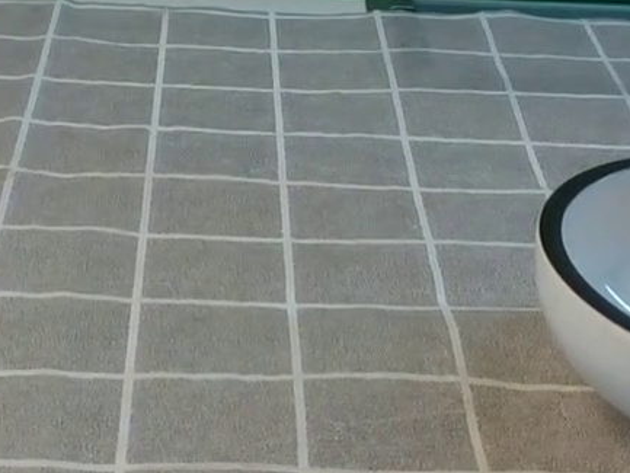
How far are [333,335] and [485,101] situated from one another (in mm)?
180

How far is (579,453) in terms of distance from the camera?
1.155ft

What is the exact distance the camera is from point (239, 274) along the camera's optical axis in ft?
1.359

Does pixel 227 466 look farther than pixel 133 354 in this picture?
No

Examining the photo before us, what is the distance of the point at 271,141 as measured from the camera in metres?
0.491

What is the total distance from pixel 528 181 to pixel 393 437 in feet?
0.531

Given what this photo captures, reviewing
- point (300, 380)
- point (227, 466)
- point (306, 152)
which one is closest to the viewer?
point (227, 466)

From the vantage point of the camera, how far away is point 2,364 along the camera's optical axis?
364 millimetres

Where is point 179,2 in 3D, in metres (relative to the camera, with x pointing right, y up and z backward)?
(-0.061, 0.105, -0.598)

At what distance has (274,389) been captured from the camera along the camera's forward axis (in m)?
0.364

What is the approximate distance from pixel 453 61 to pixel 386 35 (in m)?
0.036

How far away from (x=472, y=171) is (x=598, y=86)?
0.317 ft

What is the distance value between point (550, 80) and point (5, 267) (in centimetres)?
25.6

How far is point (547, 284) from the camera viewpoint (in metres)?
0.336

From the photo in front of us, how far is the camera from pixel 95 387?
14.13 inches

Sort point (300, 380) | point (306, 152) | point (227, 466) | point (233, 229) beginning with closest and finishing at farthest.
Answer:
point (227, 466) → point (300, 380) → point (233, 229) → point (306, 152)

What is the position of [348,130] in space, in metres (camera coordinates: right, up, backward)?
(0.013, 0.040, -0.505)

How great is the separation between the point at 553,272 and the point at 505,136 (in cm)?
18.5

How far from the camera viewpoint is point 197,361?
1.220 feet

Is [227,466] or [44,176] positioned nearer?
[227,466]

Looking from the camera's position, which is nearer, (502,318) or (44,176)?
(502,318)

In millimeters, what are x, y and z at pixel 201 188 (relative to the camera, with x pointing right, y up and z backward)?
(-39, 17, -457)

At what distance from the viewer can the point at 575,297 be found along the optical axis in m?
0.323
